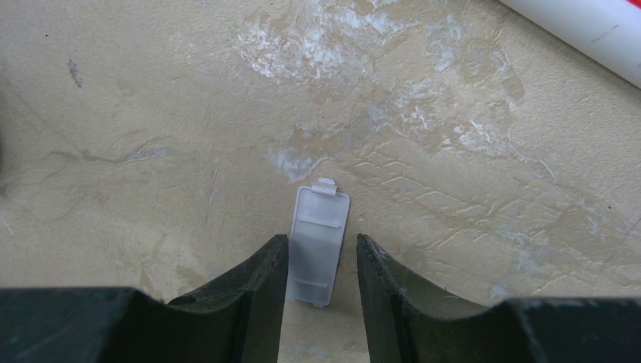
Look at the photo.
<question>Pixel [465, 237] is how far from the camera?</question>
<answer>Roughly 5.8 inches.</answer>
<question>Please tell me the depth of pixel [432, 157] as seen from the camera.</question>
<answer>Roughly 5.6 inches.</answer>
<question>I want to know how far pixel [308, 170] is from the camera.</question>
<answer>Roughly 5.9 inches.</answer>
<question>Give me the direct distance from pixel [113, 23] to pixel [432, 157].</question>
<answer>Roughly 6.1 inches.</answer>
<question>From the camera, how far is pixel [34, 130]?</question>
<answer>Roughly 6.3 inches.</answer>
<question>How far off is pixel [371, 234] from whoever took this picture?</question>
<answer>Roughly 5.9 inches.</answer>
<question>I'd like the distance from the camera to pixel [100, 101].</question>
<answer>Roughly 6.0 inches.</answer>
